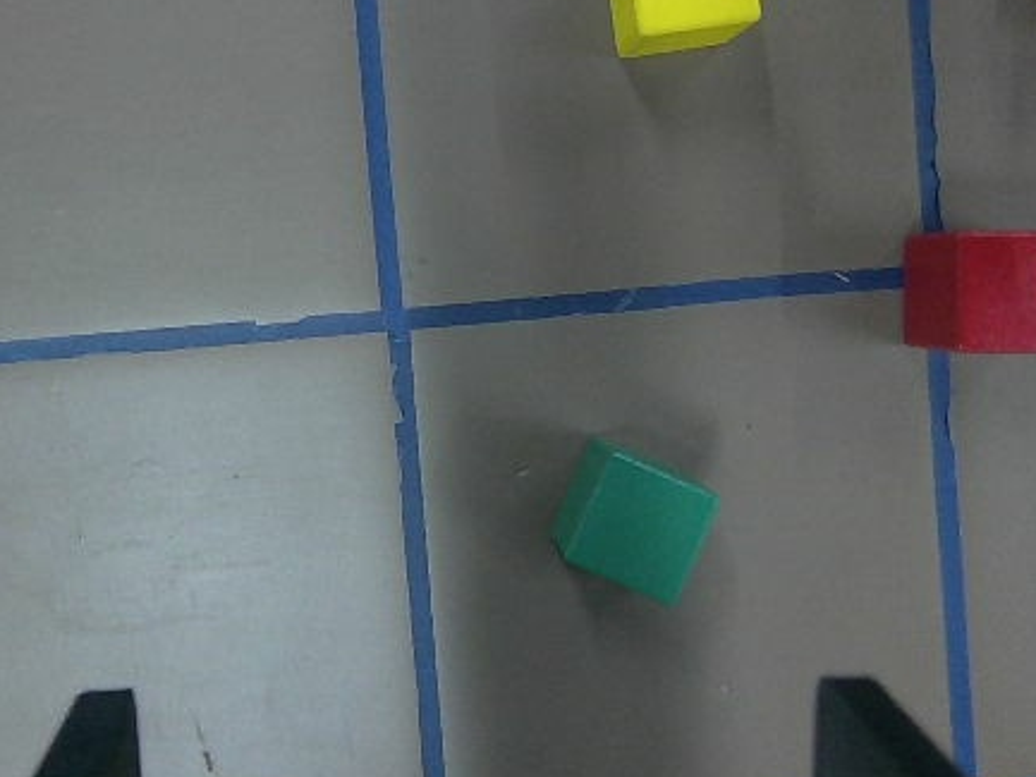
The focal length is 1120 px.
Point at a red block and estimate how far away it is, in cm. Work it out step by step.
Position in the image: (974, 283)
Edge pixels: (991, 233), (991, 352)
Apparent size = 352 - 233 = 119 px
Actual size: about 4.7 cm
Distance = focal length * actual size / apparent size = 1120 * 4.7 / 119 = 44.2 cm
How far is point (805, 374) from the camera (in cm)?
48.8
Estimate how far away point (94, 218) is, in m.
0.487
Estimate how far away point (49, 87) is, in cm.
48.1
